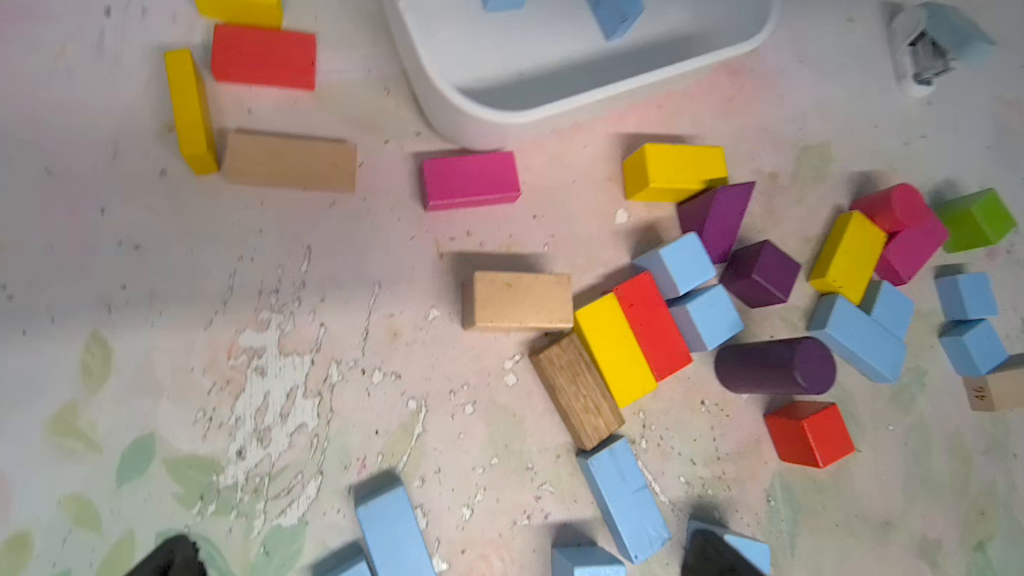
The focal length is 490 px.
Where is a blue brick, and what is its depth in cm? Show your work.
Pixel: (628, 507)
Opposite edges: (601, 511), (649, 489)
Apparent size = √((649 − 601)² + (511 − 489)²) = 53 px
True size ≈ 3.1 cm
Depth = focal length × true size ÷ apparent size = 490 × 3.1 ÷ 53 = 28.7 cm
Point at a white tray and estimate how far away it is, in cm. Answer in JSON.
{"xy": [510, 75], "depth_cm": 33.5}
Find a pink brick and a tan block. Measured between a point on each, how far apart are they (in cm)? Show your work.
Pink brick: pixel (471, 179), depth ≈ 30.2 cm
Tan block: pixel (510, 302), depth ≈ 27.7 cm
Difference in the image plane ≈ 7.1 cm
Depth difference = 30.2 − 27.7 = 2.5 cm
Distance = √(difference in the image plane² + depth difference²) = √(7.1² + 2.5²) = 7.5 cm
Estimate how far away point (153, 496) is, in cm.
25.1
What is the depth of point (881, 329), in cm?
33.5
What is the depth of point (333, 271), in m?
0.290
